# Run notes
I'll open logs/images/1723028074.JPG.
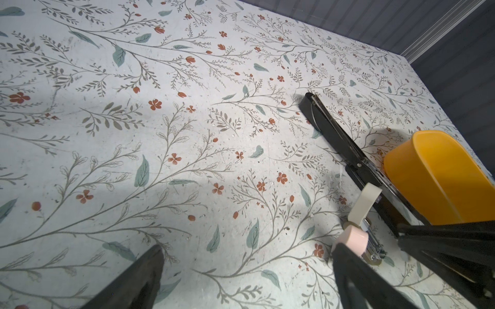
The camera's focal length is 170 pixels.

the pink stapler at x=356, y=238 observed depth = 17 cm
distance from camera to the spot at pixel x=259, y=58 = 35 cm
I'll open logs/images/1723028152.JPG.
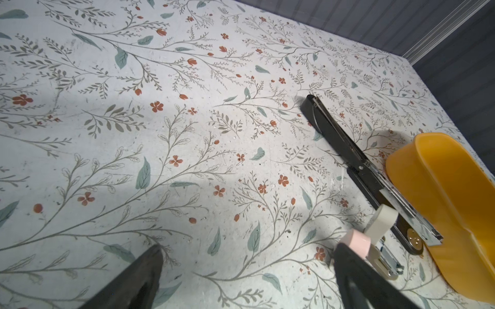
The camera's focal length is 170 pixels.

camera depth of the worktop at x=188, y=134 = 23 cm
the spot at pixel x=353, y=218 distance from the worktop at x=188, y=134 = 27 cm
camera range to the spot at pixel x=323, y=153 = 30 cm
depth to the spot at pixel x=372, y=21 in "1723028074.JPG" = 57 cm
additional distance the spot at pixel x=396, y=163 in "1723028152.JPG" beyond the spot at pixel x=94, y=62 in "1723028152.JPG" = 8 cm
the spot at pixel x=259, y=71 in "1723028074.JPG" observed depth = 34 cm
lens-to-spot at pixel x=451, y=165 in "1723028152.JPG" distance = 34 cm
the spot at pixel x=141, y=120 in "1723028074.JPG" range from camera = 22 cm
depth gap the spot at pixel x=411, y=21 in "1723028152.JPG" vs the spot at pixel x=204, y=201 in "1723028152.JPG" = 38 cm
